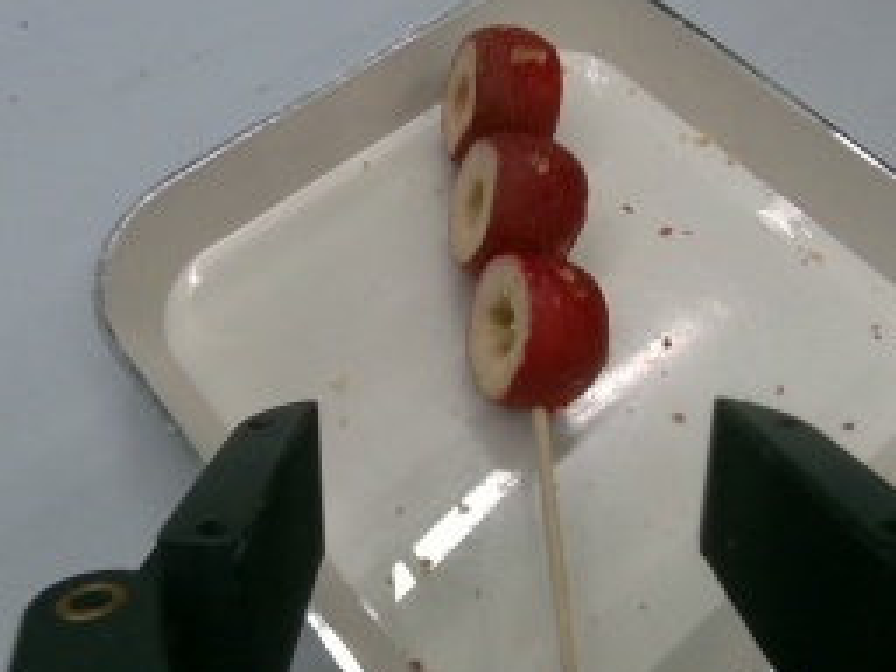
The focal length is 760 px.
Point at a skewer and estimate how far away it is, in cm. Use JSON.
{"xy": [530, 292], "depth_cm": 13.3}
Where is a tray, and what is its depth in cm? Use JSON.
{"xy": [271, 257], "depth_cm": 17.4}
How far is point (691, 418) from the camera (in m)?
0.156
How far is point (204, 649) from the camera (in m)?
0.069
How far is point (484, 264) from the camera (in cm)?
15.4
